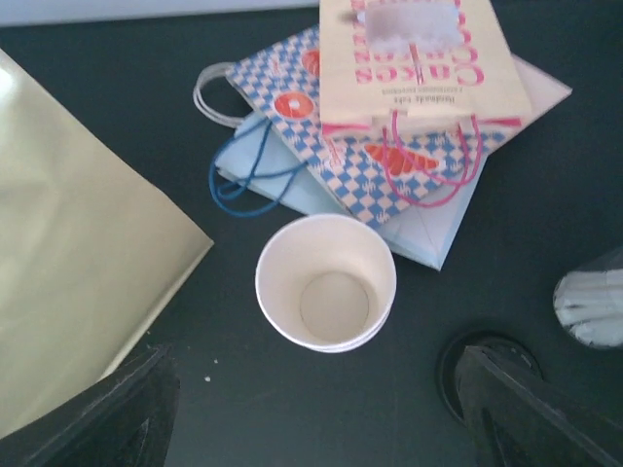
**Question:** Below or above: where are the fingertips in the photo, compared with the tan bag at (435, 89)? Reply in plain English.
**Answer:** The fingertips appear below the tan bag at (435, 89) in the photo.

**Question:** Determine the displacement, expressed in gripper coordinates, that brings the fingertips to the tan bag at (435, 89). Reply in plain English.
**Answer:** The fingertips will meet the tan bag at (435, 89) after a gripper-frame move of 0.122 m right, 0.035 m up and 0.346 m forward.

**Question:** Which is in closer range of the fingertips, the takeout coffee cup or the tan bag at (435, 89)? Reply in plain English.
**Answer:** Between the takeout coffee cup and the tan bag at (435, 89), the closer to the fingers is the takeout coffee cup.

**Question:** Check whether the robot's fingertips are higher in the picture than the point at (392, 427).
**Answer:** Yes.

